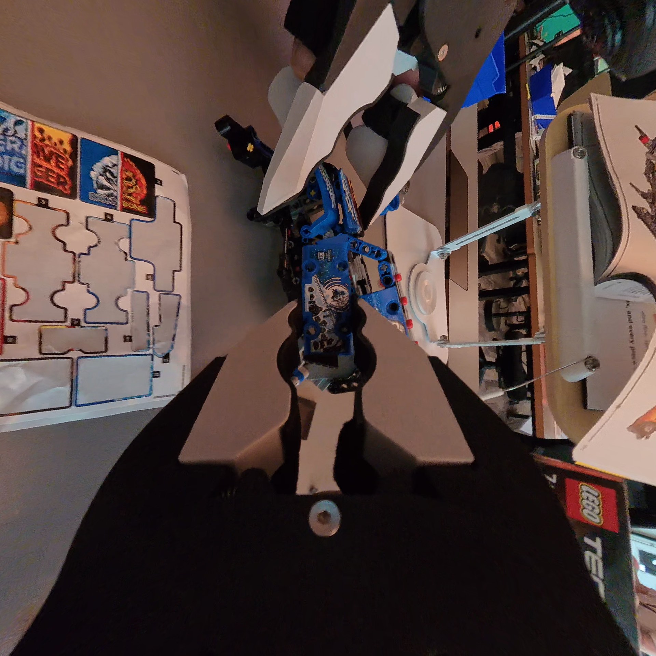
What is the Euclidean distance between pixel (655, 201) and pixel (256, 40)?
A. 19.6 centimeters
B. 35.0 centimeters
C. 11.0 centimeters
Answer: B
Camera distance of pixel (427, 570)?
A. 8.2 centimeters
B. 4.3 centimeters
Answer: B
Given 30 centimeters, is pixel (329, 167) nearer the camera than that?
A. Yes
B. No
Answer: A
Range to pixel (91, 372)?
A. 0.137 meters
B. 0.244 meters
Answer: A
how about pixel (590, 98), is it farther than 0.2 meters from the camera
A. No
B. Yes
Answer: B
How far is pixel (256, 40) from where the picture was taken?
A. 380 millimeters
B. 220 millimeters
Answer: B
